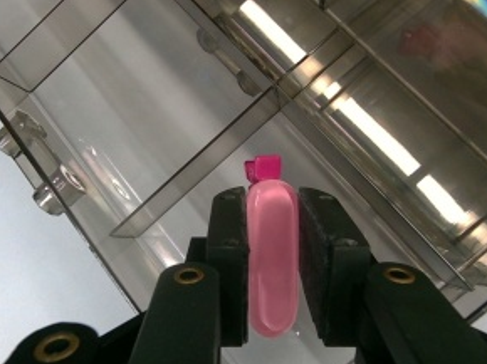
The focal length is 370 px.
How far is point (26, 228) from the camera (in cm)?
16.3
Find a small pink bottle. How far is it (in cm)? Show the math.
Position in the image: (271, 198)
Edge pixels: (271, 155), (275, 336)
Span in pixels = sqrt((275 - 271)**2 + (336 - 155)**2) = 181 px
True span ~ 4.9 cm
Distance from the camera = focal length * true span / span in pixels = 370 * 4.9 / 181 = 10.0 cm
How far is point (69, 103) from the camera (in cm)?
17.2
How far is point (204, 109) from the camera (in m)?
0.161
